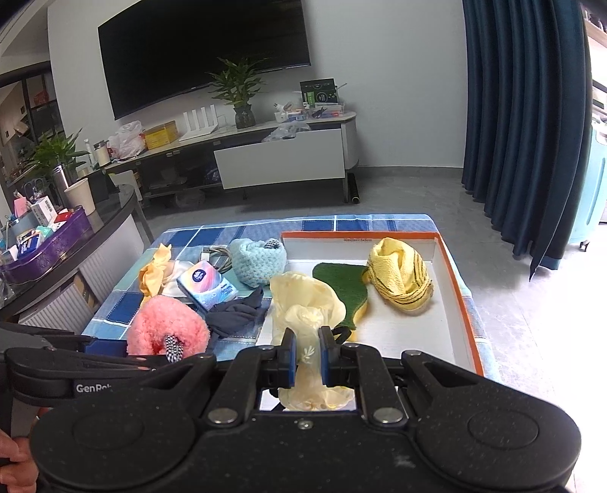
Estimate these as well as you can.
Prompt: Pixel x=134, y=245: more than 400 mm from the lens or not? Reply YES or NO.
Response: YES

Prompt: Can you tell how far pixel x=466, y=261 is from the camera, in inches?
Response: roughly 38.3 in

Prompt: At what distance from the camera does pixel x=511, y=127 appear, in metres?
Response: roughly 0.817 m

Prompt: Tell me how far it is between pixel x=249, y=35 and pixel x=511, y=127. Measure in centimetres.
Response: roughly 136.5 cm

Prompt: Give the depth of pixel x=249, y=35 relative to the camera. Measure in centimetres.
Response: roughly 112.9 cm

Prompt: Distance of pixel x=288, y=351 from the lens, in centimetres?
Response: roughly 10.1 cm

